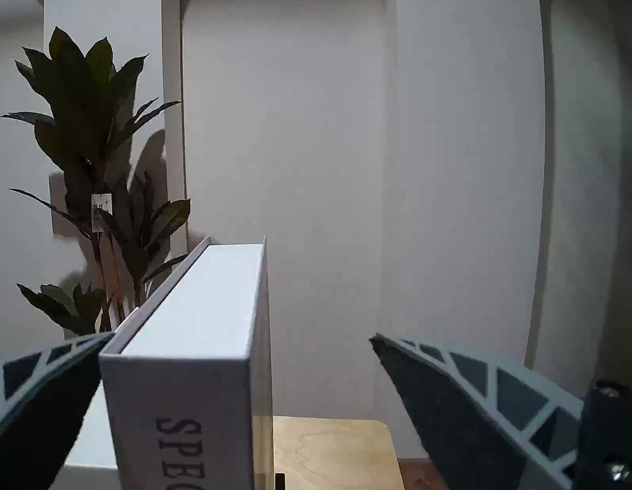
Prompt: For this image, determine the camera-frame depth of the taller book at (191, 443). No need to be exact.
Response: around 0.1 m

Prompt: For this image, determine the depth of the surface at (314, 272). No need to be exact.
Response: around 1.6 m

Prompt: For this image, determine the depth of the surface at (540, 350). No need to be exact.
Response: around 1.6 m

